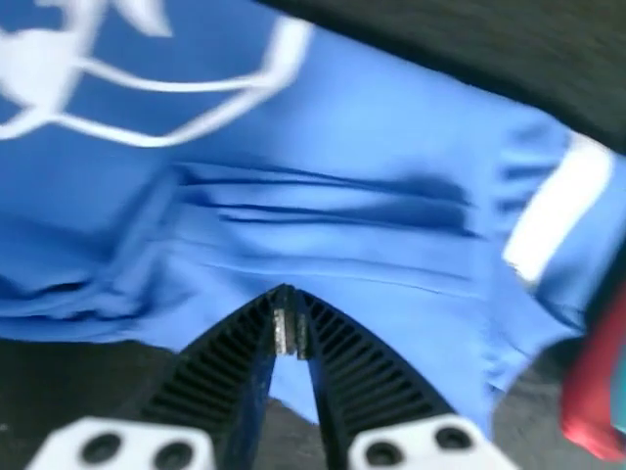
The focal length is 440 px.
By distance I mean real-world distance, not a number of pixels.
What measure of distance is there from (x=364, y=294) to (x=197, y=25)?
4.20 inches

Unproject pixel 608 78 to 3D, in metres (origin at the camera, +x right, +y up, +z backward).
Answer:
(0.097, 0.048, -0.143)

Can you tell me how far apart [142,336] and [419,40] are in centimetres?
14.7

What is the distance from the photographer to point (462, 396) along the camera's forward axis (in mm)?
180

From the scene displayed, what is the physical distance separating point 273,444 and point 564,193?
0.160 metres

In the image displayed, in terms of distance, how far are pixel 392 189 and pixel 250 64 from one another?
0.064 meters

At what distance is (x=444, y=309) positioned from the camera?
16.7 cm

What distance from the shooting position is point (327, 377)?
3.68 inches

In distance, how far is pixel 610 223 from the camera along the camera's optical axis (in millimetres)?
156

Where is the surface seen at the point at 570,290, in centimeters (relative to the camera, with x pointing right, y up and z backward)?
(9.8, -2.3, -16.6)

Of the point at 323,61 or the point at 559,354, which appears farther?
the point at 559,354

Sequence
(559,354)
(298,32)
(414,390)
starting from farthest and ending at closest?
(559,354) > (298,32) > (414,390)

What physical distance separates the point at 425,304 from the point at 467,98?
7.4cm

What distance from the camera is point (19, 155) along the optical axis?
0.157 m

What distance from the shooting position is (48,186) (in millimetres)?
162

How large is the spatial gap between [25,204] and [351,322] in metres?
0.130

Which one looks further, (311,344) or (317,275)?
(317,275)

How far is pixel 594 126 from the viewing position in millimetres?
148

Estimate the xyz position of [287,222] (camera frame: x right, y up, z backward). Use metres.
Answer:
(-0.008, 0.002, -0.160)

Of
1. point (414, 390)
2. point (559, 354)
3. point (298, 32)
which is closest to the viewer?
point (414, 390)

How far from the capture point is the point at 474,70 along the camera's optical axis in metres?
0.144

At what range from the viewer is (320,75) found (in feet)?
0.476
